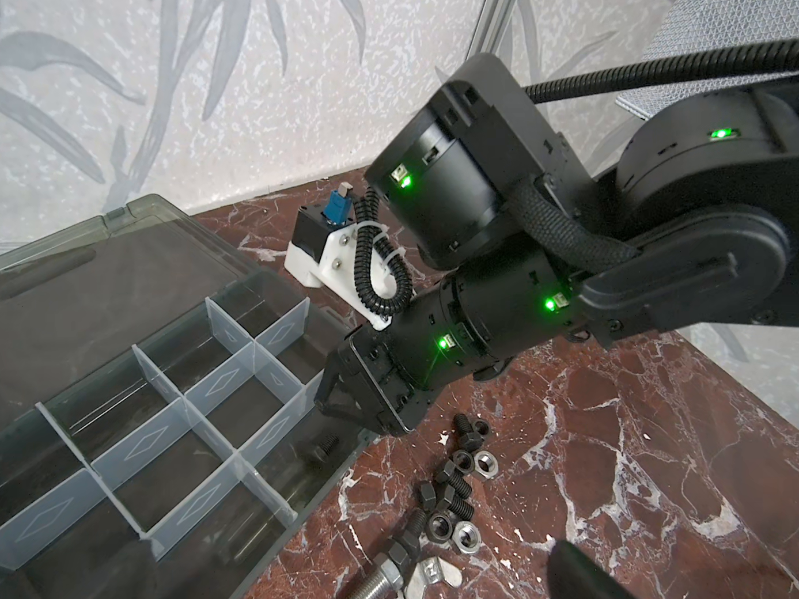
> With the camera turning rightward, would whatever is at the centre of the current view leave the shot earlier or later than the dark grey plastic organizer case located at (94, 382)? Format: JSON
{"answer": "later"}
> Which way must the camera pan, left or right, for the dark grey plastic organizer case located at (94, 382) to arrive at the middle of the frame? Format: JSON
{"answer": "left"}
